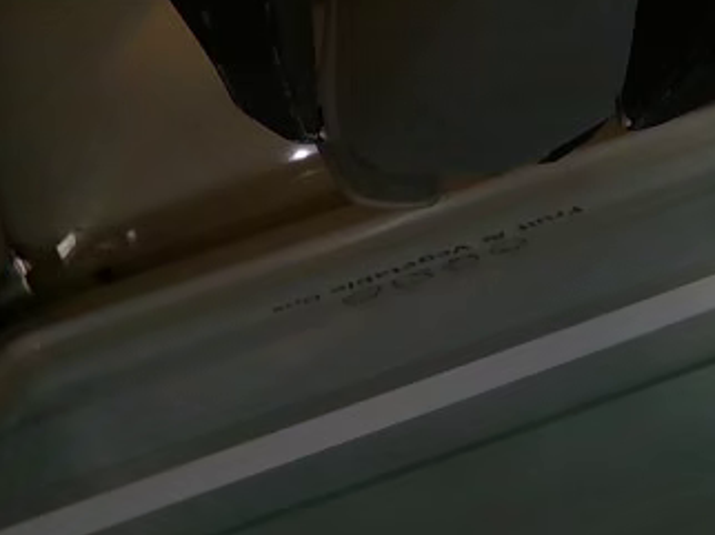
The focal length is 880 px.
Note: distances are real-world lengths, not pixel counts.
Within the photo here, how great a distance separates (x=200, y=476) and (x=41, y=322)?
26.2 cm

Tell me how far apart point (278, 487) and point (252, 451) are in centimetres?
1.8

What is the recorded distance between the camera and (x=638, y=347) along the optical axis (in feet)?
0.942

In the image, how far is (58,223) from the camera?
1.788 ft

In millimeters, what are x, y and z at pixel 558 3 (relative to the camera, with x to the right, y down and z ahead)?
(22, -29, 95)

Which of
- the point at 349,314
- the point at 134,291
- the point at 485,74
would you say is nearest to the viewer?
the point at 485,74

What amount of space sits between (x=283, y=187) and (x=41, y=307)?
0.525ft

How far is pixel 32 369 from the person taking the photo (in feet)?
1.530

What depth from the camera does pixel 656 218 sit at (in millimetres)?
397

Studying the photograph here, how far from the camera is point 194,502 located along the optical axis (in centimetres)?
28.5

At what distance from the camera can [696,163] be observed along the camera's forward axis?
45.5 cm

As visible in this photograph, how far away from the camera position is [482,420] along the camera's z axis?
0.290m

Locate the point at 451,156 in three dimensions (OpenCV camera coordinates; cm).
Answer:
(1.4, -1.6, 12.7)

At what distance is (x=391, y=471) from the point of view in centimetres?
29.4

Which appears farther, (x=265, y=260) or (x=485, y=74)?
(x=265, y=260)

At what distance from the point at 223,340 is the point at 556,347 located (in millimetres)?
194

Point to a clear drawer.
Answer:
(573, 469)

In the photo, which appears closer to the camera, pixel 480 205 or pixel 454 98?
pixel 454 98
